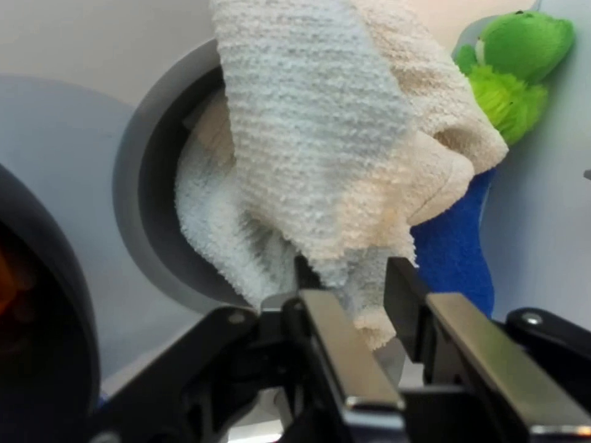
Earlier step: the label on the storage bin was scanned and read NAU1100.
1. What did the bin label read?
It read NAU1100
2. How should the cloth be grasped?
Pinch a fold and lift gently
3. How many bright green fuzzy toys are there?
There is one bright green fuzzy toy.
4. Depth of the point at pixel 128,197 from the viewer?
The point at pixel 128,197 sits about 8.4 inches away.
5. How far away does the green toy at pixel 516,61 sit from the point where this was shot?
8.0 inches, roughly.
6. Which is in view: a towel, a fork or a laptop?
Towel
